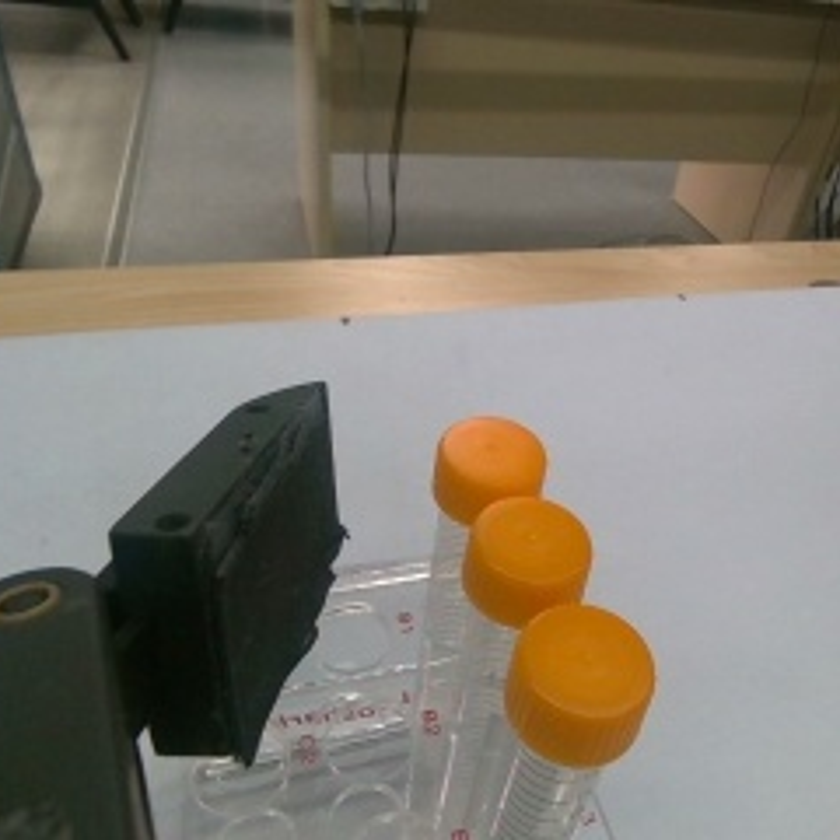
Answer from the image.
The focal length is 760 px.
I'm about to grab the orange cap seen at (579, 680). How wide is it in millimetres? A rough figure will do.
19 millimeters.
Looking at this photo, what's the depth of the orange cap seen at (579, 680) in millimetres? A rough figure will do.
105 millimeters.
